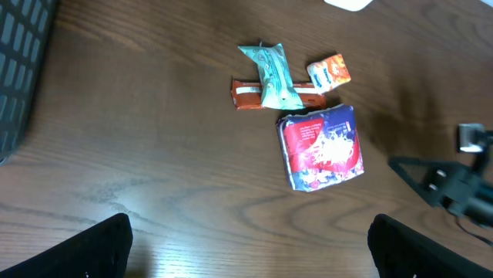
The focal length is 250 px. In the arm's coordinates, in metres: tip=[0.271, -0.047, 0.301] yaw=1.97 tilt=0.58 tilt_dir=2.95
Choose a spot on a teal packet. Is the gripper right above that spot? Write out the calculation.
Teal packet: pixel (281, 97)
Where the gripper would land: (178, 164)
Offset right in the picture ≈ 0.144 m
Offset up in the picture ≈ 0.101 m
Picture right, in the arm's axes = (cos(yaw), sin(yaw)) = (cos(1.97), sin(1.97)) = (-0.389, 0.921)
Picture up, in the arm's axes = (-sin(yaw), cos(yaw)) = (-0.921, -0.389)
Move = offset right * picture right + offset up * picture up = 0.144 * (-0.389, 0.921) + 0.101 * (-0.921, -0.389) = (-0.149, 0.093) m
Goal = tip + move = (0.271, -0.047) + (-0.149, 0.093) = (0.122, 0.046) m
Length of the move = sqrt((-0.149)^2 + 0.093^2) = 0.176 m
Lined up (within 0.02 m)? 0.176 >= 0.02, so no
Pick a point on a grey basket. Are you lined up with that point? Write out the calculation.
Grey basket: pixel (26, 15)
Where the gripper would land: (178, 164)
Offset right in the picture ≈ -0.162 m
Offset up in the picture ≈ 0.163 m
Picture right, in the arm's axes = (cos(yaw), sin(yaw)) = (cos(1.97), sin(1.97)) = (-0.389, 0.921)
Picture up, in the arm's axes = (-sin(yaw), cos(yaw)) = (-0.921, -0.389)
Move = offset right * picture right + offset up * picture up = -0.162 * (-0.389, 0.921) + 0.163 * (-0.921, -0.389) = (-0.087, -0.213) m
Goal = tip + move = (0.271, -0.047) + (-0.087, -0.213) = (0.184, -0.260) m
Length of the move = sqrt((-0.087)^2 + (-0.213)^2) = 0.230 m
Lined up (within 0.02 m)? 0.230 >= 0.02, so no
